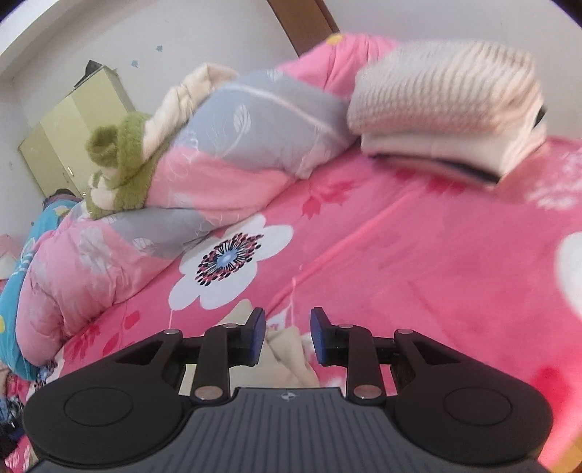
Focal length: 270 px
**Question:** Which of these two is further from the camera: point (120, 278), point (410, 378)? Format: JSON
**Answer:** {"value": "point (120, 278)"}

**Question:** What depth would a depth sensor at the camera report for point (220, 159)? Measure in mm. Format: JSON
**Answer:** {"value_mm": 461}

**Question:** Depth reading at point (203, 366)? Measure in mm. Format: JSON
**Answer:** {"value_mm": 67}

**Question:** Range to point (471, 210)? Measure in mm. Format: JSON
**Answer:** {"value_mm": 268}

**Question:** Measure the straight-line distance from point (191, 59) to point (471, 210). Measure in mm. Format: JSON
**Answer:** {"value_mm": 2605}

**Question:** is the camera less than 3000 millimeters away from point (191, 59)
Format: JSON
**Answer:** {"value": true}

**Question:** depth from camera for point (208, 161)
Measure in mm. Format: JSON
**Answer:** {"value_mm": 457}

